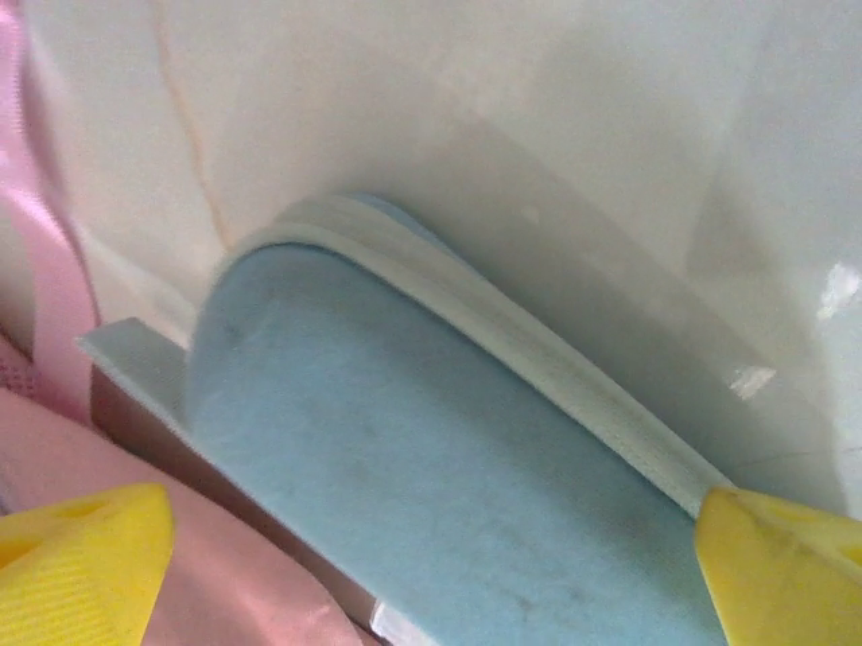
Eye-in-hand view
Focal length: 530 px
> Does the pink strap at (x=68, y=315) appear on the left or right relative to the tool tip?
Left
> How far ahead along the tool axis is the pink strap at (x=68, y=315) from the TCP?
97mm
